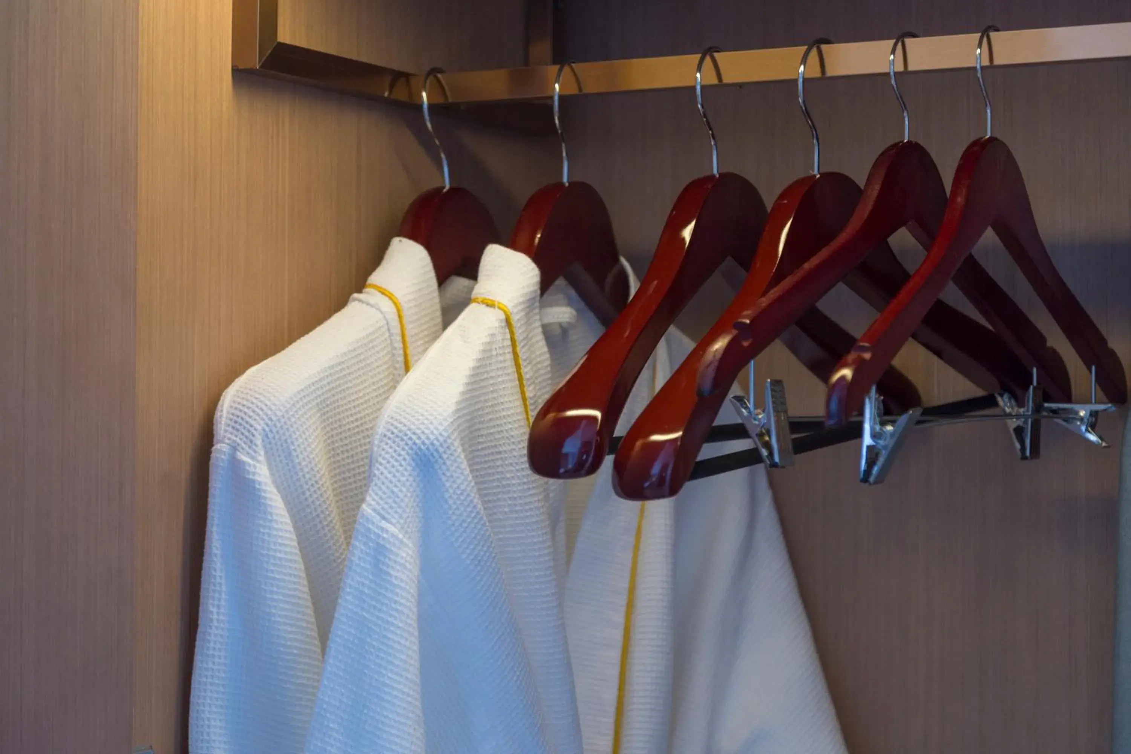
A gripper closing on the hanger clip at 881,439 needs an opening of about 3 centimetres.
The camera depth at the metal hanger hook at 802,96 is 123 centimetres.
The longest visible dimension of the hanger clip at 881,439 is 6 centimetres.
End to end, the metal hanger hook at 802,96 spans about 9 centimetres.
